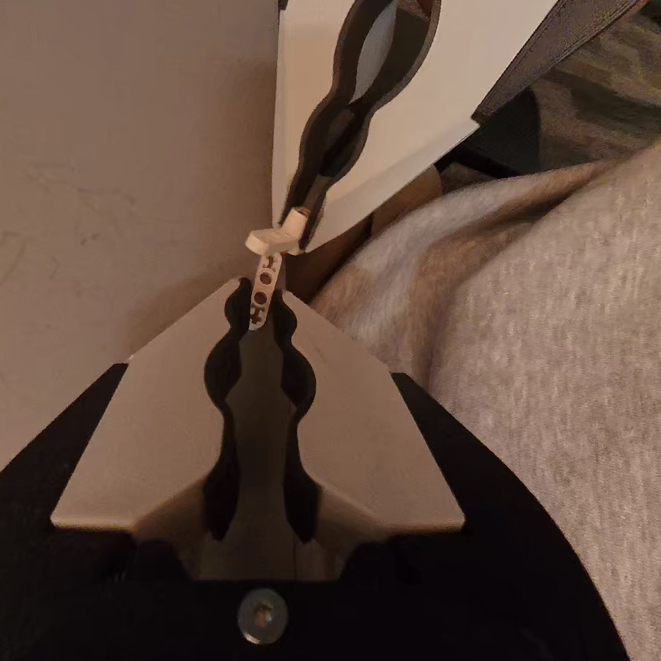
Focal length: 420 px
the spot at [326, 32] range from camera = 11.5cm.
true distance the thin white beam at [265, 292] to the pale table at [13, 100] = 10.6cm.
Distance (the grey sweatshirt at [555, 371], the spot at [94, 473]) = 13.8cm.
the pale table at [13, 100] depth estimate = 12.5cm.
nearer item, the spot at [55, 556] vs the spot at [164, 132] = The spot at [55, 556].
